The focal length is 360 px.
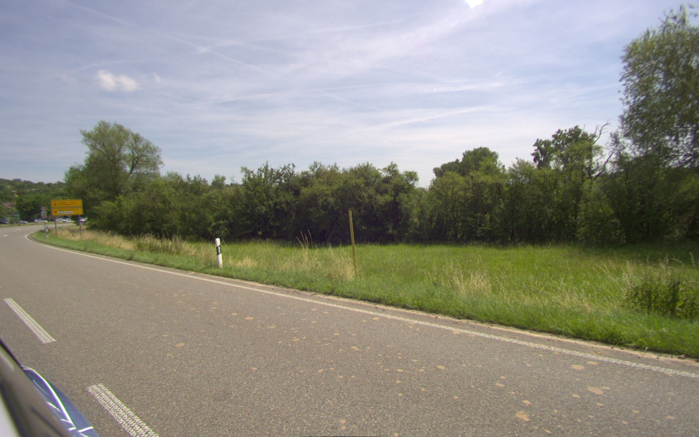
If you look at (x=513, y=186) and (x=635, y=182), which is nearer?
(x=635, y=182)

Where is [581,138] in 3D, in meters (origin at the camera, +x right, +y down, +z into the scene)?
(15.22, -4.88, 23.25)

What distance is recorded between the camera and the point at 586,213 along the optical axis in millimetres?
21212

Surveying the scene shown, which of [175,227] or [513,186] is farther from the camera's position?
[175,227]

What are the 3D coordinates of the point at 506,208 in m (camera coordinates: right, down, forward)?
(10.52, -0.53, 23.46)

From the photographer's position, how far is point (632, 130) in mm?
19399

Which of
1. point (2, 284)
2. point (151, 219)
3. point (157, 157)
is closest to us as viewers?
point (2, 284)

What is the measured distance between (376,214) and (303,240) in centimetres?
624

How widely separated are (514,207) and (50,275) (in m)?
23.0

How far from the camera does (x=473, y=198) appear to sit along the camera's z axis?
24.7 m

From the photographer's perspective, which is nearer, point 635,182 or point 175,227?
point 635,182

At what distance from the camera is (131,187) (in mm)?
54003

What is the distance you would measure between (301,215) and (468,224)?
41.2 ft

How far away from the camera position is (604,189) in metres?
20.1

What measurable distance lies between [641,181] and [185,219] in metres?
37.6

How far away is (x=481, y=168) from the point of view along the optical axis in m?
26.8

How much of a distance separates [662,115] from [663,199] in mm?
3894

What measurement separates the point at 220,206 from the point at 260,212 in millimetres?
7204

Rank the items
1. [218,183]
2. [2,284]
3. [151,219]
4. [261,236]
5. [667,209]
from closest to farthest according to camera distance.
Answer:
[2,284] < [667,209] < [261,236] < [218,183] < [151,219]

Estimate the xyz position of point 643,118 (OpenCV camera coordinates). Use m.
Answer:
(14.54, -4.66, 17.65)

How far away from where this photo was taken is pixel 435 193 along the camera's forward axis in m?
25.6

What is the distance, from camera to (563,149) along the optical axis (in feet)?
71.1

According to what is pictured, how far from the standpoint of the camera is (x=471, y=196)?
24951 mm
